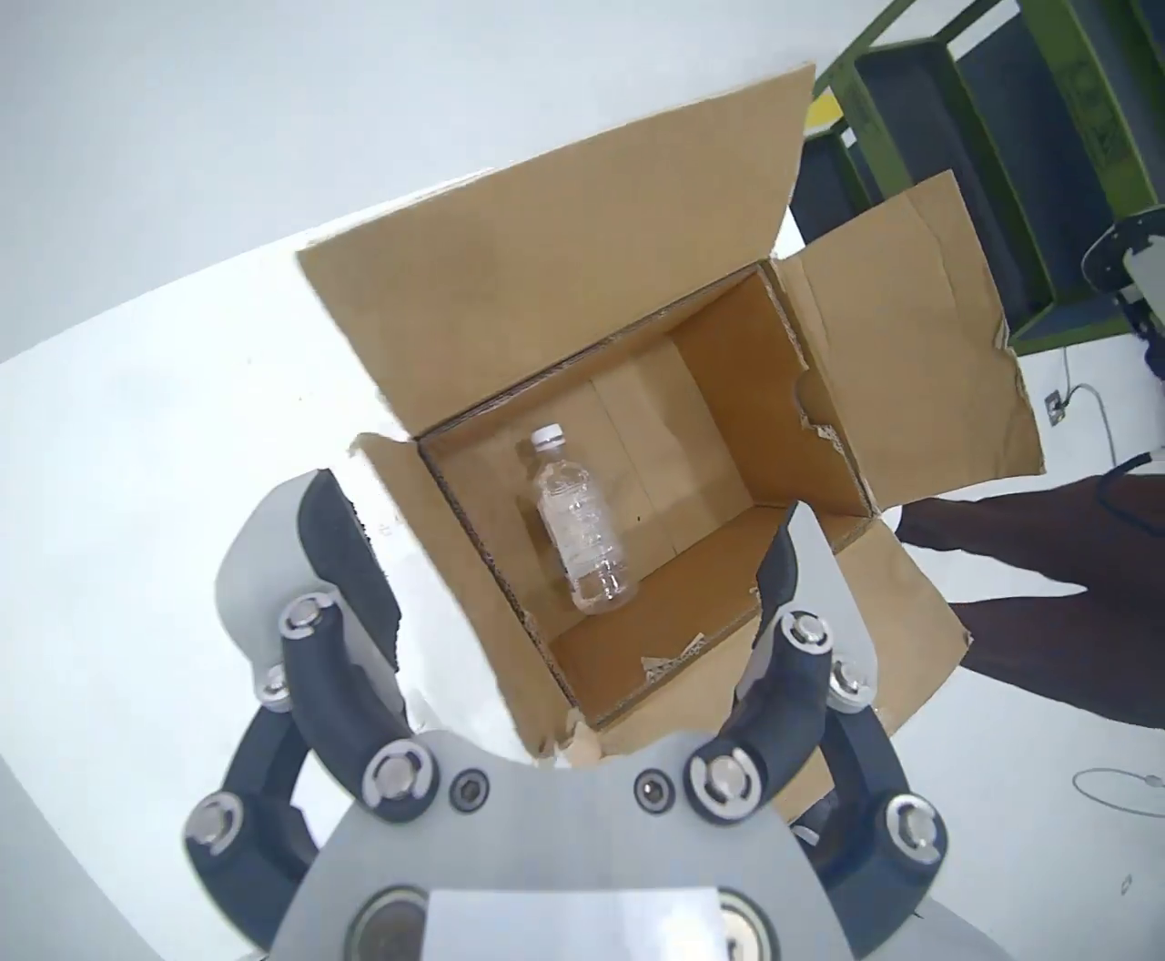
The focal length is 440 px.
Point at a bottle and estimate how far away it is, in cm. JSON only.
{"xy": [572, 505], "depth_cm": 41.3}
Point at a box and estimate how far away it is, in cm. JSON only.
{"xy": [601, 285], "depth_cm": 26.2}
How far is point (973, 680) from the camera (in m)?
1.457
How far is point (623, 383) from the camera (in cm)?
47.2
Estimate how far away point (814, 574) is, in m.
0.100
